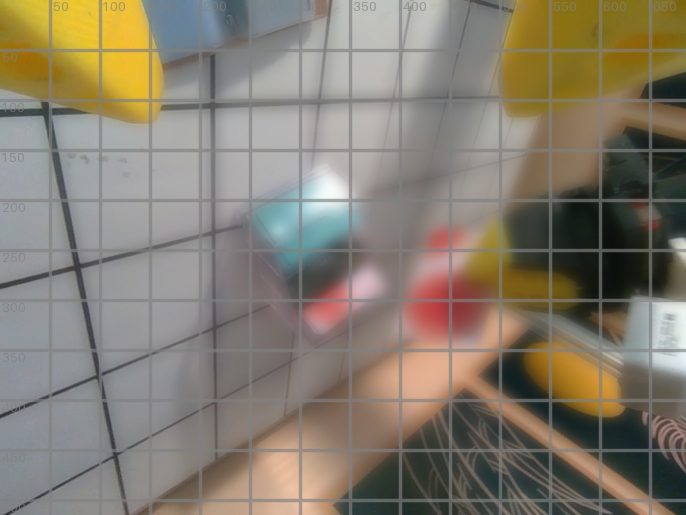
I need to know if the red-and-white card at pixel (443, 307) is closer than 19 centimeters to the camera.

no

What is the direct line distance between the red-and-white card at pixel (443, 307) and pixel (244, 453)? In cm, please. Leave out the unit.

40.4

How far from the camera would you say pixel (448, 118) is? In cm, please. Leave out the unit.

51.3

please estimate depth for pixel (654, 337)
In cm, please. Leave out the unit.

17.5

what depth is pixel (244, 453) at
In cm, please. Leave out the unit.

54.0

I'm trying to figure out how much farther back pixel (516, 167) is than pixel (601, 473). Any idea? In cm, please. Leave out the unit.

13.5

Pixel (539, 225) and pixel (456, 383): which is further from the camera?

pixel (456, 383)

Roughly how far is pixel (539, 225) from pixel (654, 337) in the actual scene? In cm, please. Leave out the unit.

8.2

